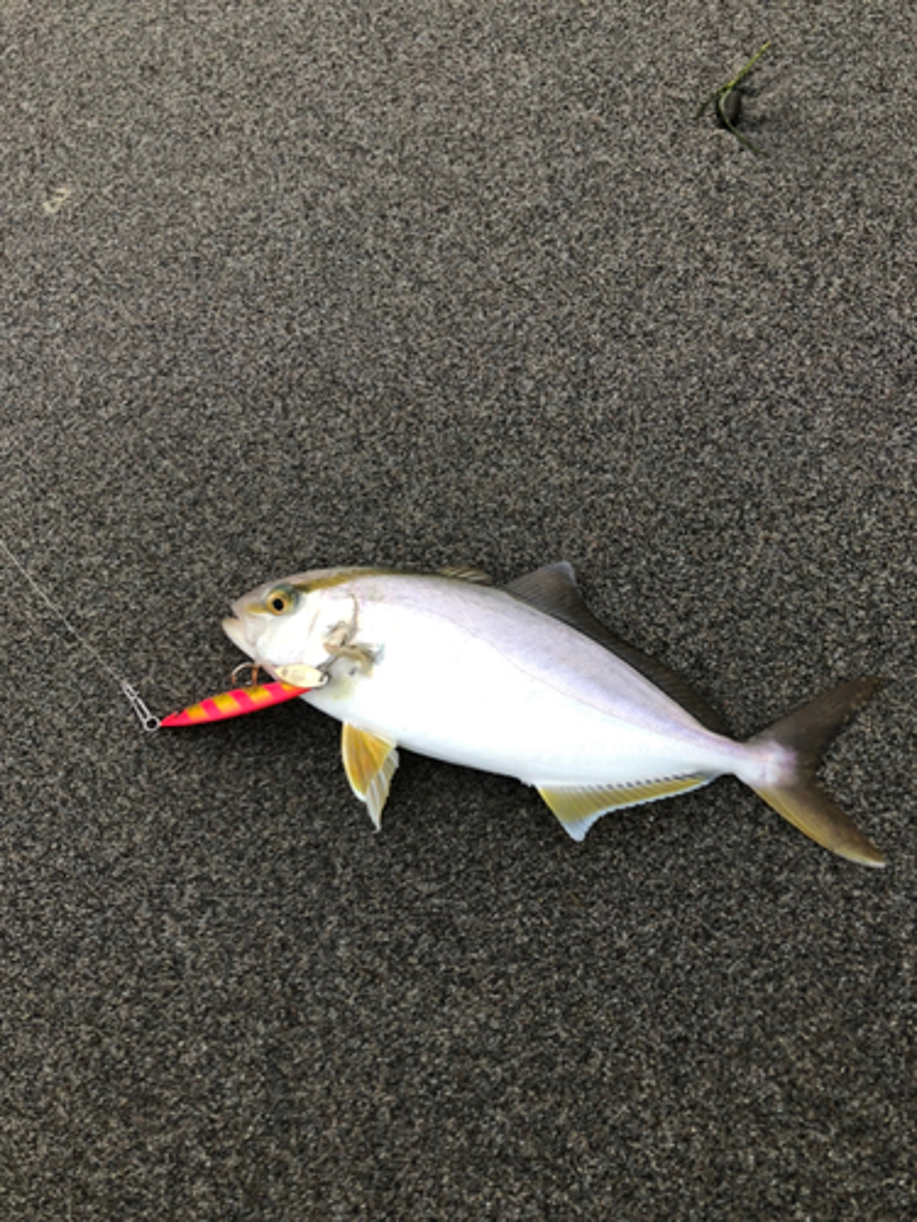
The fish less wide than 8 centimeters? no
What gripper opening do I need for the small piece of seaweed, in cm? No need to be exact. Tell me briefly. I'd put it at 2 centimeters.
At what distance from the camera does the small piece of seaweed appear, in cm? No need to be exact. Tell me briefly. It's 86 centimeters away.
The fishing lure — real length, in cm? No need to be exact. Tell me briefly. That's around 8 centimeters.
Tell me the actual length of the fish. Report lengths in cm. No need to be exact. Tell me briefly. 35 centimeters, roughly.
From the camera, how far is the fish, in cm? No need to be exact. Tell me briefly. 70 centimeters.
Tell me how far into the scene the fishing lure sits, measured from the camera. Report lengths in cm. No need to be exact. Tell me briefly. It's roughly 73 centimeters from the lens.
